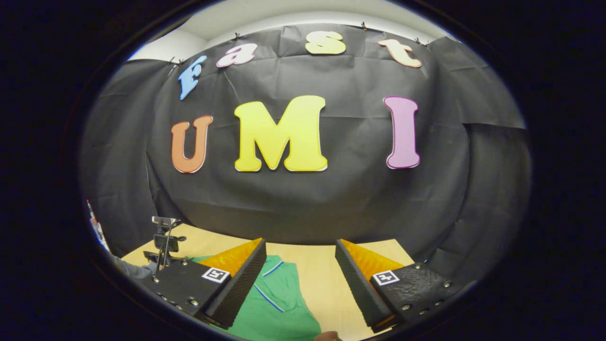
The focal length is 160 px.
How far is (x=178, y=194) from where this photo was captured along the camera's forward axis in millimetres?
585

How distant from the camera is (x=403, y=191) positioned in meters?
0.493

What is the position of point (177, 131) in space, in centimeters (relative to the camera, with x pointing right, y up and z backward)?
(-65.9, 25.0, -55.5)

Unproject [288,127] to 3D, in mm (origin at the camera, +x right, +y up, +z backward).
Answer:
(-57, 190, -516)

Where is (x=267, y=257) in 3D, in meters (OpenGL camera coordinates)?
(-0.133, -0.343, -0.464)

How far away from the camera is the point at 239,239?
0.576 meters

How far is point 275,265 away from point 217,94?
33.22 inches

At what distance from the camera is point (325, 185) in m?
0.520

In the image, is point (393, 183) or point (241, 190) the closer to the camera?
point (393, 183)

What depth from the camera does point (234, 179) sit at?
1.817 feet

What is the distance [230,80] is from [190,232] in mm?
867

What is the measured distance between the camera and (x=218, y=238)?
556 mm

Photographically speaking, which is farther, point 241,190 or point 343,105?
point 241,190

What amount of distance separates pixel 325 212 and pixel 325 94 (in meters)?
0.496

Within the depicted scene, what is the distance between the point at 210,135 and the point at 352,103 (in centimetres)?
59.8

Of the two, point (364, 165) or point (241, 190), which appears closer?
point (364, 165)

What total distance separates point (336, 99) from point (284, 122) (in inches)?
8.54

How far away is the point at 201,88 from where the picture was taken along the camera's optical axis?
20.76 inches

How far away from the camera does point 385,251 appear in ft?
1.514

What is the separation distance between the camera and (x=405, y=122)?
44.4 centimetres

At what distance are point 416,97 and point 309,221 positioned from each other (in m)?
0.747
